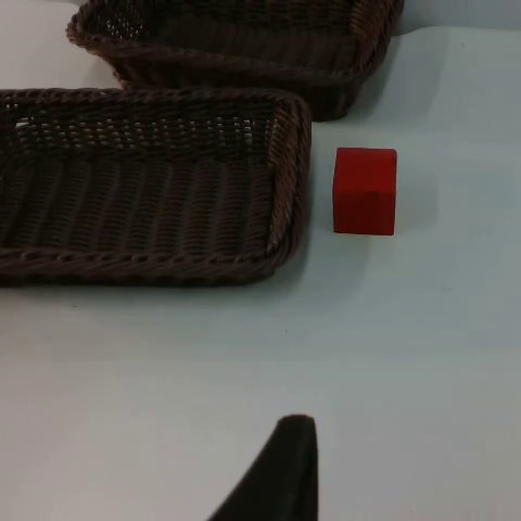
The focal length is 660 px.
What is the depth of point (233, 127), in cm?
55.6
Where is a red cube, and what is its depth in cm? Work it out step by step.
Position in the image: (365, 191)
Edge pixels: (363, 233), (365, 148)
Size in pixels = sqrt((365 - 363)^2 + (233 - 148)^2) = 85 px
True size ≈ 6.6 cm
Distance = focal length * true size / size in pixels = 660 * 6.6 / 85 = 51.2 cm
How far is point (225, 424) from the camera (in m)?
0.419
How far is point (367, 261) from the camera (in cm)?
50.7
